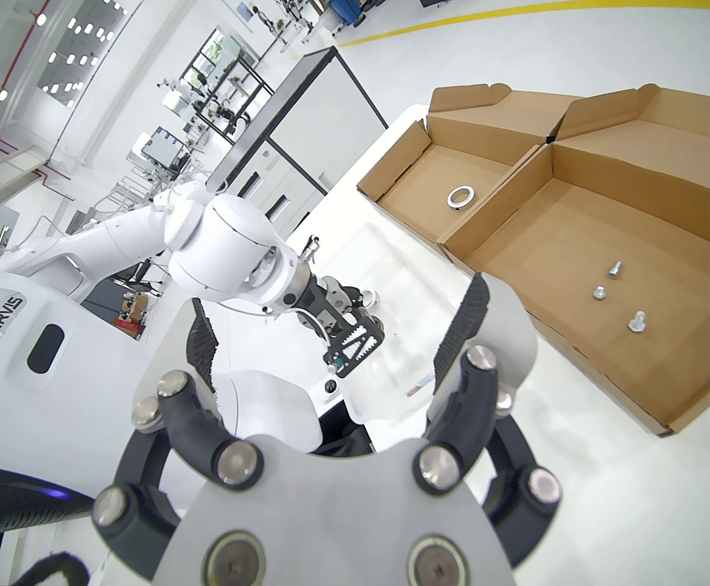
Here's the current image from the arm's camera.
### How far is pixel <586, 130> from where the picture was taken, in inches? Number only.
14.1

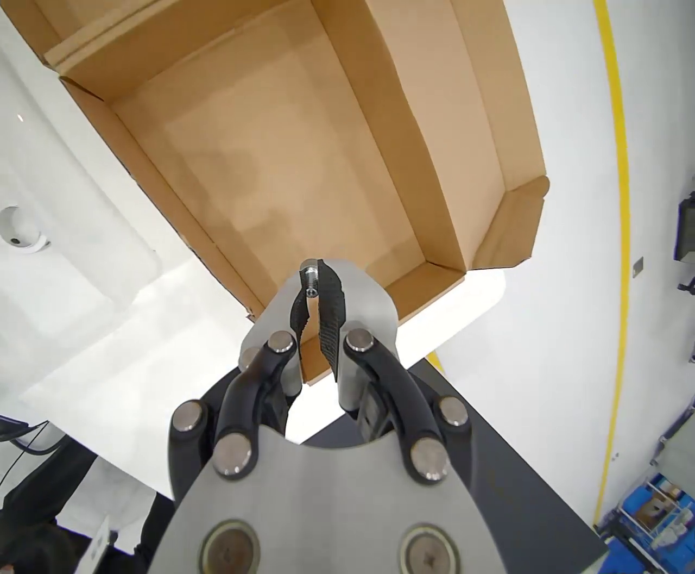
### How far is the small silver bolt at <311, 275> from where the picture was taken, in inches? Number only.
5.0

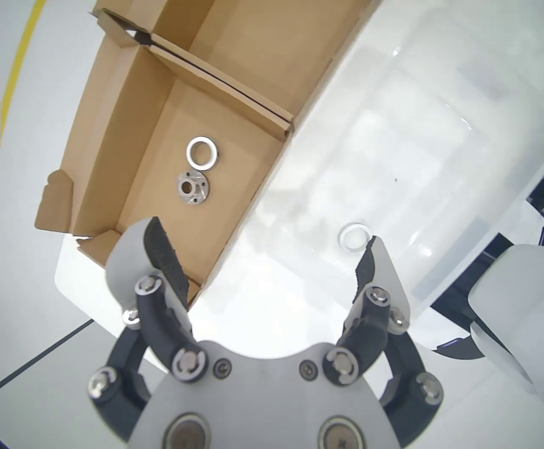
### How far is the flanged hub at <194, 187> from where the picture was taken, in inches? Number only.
12.2

